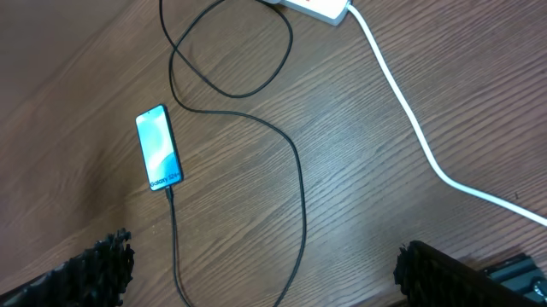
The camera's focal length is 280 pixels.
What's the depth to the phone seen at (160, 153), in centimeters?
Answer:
53 cm
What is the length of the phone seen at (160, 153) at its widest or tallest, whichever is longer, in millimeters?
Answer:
158 mm
